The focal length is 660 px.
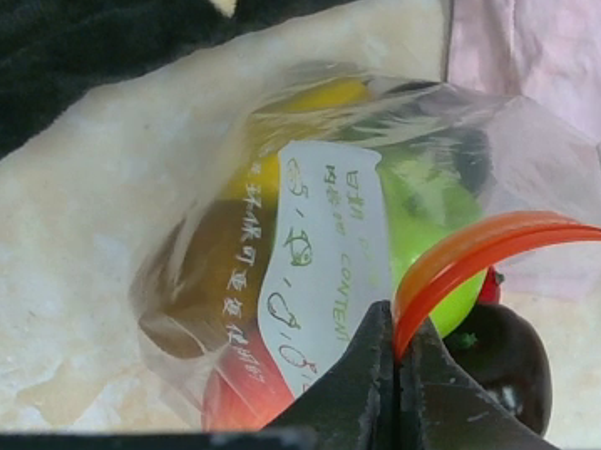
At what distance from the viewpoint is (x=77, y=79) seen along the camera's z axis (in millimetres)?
304

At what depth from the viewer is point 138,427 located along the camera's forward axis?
0.353 metres

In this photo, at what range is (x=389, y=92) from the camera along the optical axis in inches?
11.90

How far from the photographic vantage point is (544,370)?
0.861ft

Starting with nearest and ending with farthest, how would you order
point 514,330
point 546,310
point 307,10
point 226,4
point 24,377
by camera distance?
point 514,330, point 226,4, point 307,10, point 24,377, point 546,310

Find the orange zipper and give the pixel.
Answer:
[523, 238]

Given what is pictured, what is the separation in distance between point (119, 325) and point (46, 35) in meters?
0.148

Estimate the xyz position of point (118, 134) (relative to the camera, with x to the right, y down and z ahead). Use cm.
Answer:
(-9.4, -4.7, 35.9)

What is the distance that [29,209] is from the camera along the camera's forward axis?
354 millimetres

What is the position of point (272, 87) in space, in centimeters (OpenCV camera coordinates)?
(-1.5, -7.5, 36.7)

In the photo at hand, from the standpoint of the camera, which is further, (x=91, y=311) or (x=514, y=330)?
(x=91, y=311)

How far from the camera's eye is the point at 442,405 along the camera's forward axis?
0.290 ft

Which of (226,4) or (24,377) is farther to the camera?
(24,377)

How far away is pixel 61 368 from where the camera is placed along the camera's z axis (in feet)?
1.152

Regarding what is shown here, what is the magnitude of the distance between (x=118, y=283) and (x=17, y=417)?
0.082m

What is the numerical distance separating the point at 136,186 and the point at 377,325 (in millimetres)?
253

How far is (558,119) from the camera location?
34.0cm

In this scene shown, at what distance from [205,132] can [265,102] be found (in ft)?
0.125
